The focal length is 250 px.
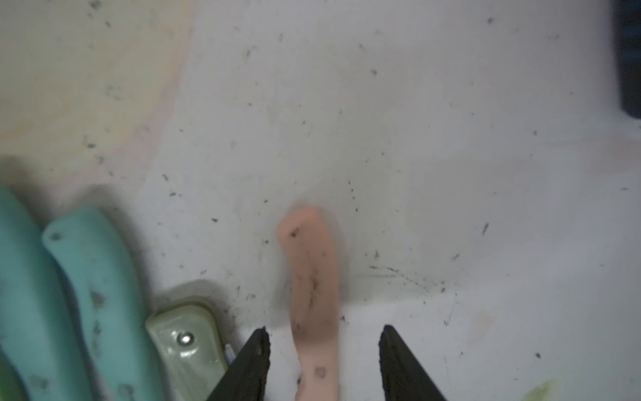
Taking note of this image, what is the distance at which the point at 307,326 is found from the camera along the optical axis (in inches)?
3.78

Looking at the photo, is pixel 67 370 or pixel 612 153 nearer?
pixel 67 370

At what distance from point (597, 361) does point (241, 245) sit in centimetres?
20.3

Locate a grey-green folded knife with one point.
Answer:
[186, 341]

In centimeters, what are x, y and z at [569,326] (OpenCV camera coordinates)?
(13.0, 6.1, 13.1)

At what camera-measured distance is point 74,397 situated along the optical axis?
0.090 metres

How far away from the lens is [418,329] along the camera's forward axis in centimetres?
11.6

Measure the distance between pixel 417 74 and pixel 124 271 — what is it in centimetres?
11.6

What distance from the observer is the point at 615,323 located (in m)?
0.135

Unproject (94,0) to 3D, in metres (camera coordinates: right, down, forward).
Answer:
(-0.063, -0.052, 0.070)

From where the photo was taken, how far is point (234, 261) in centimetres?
9.5

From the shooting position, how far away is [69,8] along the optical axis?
7.0 cm

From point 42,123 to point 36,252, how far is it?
36 millimetres

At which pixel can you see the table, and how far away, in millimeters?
(469, 175), 100 millimeters

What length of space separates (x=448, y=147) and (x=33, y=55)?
0.441 feet

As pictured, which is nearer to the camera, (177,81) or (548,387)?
(177,81)

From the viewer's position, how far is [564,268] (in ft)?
0.394

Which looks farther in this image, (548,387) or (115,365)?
(548,387)

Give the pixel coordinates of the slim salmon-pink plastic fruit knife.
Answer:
(313,283)

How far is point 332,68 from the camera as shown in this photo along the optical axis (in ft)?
0.274
